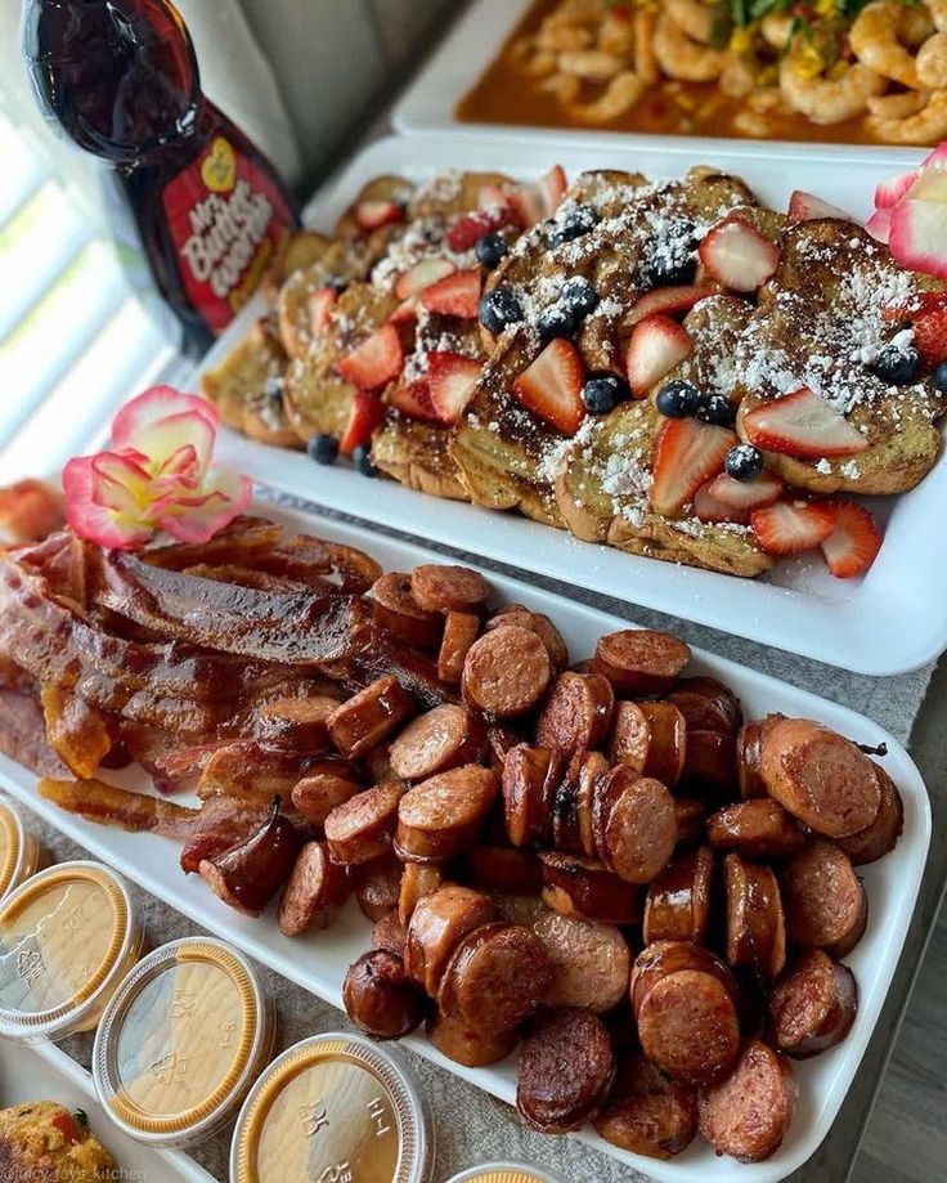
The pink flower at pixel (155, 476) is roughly 6.1 cm across.
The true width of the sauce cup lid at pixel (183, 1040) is 6.8 cm.
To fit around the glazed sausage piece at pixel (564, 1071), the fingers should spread 3.6 cm.
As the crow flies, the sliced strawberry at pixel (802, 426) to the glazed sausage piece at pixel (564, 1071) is 21.7 cm.
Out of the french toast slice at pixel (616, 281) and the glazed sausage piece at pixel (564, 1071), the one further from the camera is the french toast slice.
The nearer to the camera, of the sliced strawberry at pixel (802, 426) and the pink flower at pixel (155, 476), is the sliced strawberry.
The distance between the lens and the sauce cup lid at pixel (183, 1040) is 51.6 cm.
